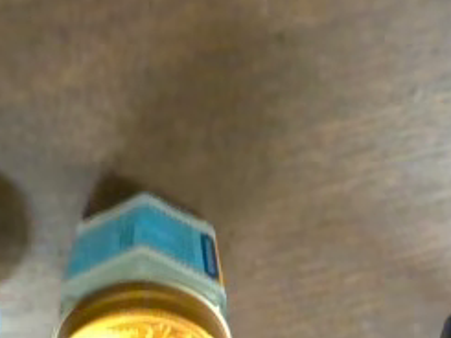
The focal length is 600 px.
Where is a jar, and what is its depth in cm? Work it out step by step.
Position in the image: (142, 335)
Edges: (61, 323), (225, 323)
Apparent span = 225 - 61 = 164 px
Physical span ≈ 3.7 cm
Depth = focal length × physical span / apparent span = 600 × 3.7 / 164 = 13.5 cm
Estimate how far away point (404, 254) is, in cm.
17.6
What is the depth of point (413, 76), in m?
0.16
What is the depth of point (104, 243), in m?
0.15
